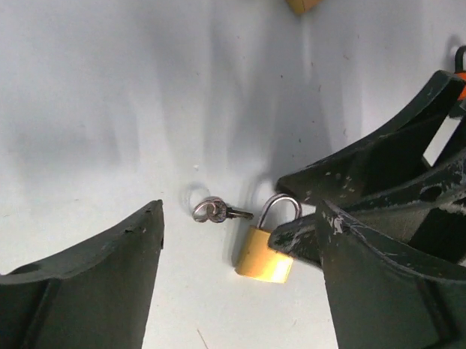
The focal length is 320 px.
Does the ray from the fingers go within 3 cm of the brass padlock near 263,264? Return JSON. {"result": false}
